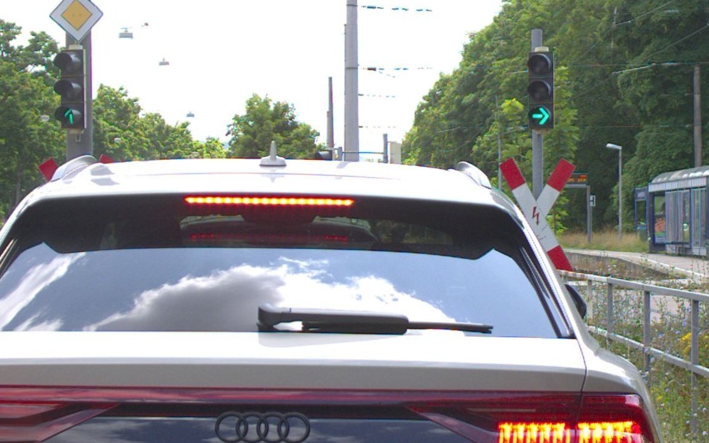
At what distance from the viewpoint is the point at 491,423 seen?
182 inches

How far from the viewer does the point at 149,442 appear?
15.1 ft

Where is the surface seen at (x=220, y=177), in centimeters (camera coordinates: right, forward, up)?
(-33, 536, 11)

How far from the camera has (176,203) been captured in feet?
16.4

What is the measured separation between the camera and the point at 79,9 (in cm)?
2222

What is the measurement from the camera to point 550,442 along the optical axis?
472 cm

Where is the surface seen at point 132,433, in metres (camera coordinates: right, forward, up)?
(-0.47, 4.51, -0.44)

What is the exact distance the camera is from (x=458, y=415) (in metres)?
4.56

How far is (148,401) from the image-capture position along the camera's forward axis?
453 centimetres

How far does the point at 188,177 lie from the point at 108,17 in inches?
674

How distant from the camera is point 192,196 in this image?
5001 millimetres

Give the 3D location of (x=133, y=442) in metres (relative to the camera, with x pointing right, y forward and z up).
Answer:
(-0.47, 4.59, -0.47)

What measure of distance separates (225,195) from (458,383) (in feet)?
2.55

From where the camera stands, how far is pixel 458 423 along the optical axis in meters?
4.62
